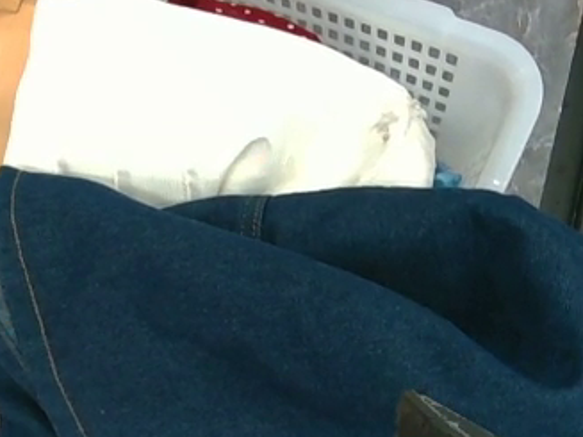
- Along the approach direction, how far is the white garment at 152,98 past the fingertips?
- 0.232 m
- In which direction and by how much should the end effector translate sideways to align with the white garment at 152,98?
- left: 0.022 m
